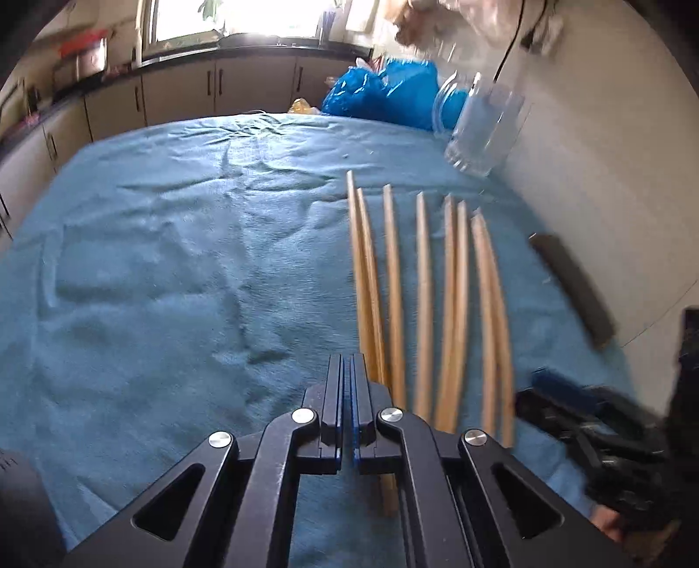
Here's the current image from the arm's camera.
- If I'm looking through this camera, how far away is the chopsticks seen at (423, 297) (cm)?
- It's about 17.1 cm away.
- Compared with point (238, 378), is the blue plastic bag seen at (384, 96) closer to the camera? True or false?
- False
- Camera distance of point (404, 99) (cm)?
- I'd estimate 47.7 cm.
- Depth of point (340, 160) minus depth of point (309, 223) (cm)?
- by 7.5 cm
